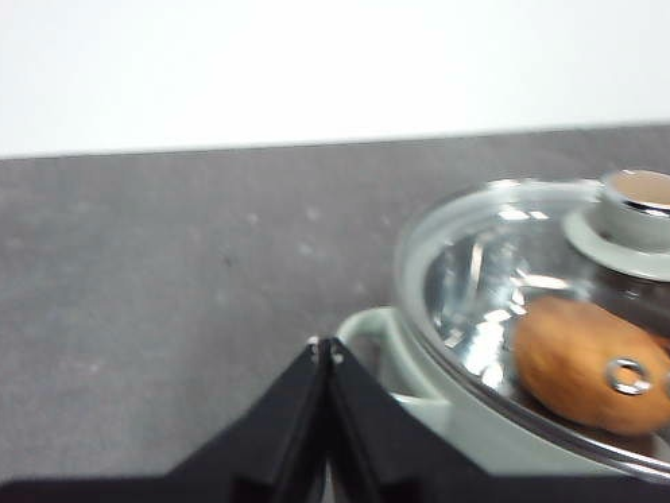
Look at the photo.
depth of the lid at (558, 302)	0.368 m
sensor-to-potato at (585, 363) distance	0.315 m
direct distance the spot at pixel (2, 349)–the potato at (585, 363)	0.408 m
camera range to the spot at pixel (262, 69)	0.756 m
depth of the spot at pixel (411, 278)	0.327 m
estimated depth of the spot at pixel (293, 270)	0.562 m
camera range to the spot at pixel (353, 459)	0.089 m
nearest pick (the spot at pixel (120, 130), the spot at pixel (294, 309))	the spot at pixel (294, 309)
